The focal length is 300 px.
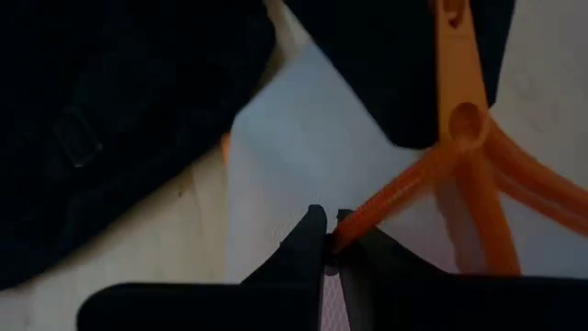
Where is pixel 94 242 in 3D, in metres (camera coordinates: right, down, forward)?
(-0.184, 0.067, 0.268)

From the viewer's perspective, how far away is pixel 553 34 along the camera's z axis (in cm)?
22.8

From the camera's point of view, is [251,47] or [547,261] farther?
[251,47]

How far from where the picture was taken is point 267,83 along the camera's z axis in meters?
0.272

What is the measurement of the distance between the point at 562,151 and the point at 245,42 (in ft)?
0.824

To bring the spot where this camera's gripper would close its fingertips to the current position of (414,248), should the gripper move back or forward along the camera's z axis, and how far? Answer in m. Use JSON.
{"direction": "forward", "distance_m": 0.095}

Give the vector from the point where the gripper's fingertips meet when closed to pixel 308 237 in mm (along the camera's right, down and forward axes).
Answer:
(-7, -1, -33)

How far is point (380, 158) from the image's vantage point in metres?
0.227

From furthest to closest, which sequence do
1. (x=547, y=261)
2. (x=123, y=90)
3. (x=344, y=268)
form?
(x=123, y=90), (x=547, y=261), (x=344, y=268)

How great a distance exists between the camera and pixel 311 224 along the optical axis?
0.086m

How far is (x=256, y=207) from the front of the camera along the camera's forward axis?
240 mm

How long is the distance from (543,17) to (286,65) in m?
0.211

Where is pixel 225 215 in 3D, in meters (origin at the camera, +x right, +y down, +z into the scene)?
(-0.058, 0.039, 0.246)

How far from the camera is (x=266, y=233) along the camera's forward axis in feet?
0.763

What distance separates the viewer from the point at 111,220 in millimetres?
261

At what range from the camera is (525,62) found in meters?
0.226

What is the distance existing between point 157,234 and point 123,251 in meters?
0.035

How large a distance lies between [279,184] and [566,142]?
205 mm

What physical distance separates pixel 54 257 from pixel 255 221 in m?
0.185

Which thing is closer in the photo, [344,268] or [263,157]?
[344,268]

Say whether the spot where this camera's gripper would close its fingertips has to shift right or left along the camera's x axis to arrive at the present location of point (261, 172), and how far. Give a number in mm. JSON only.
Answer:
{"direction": "left", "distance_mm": 39}

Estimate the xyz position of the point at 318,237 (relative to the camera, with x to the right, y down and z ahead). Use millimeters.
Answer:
(6, 18, 77)

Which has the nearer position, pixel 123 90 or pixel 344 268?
pixel 344 268

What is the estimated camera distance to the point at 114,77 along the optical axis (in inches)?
9.80

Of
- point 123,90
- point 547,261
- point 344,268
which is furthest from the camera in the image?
point 123,90

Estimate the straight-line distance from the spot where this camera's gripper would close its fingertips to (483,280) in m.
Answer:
0.076
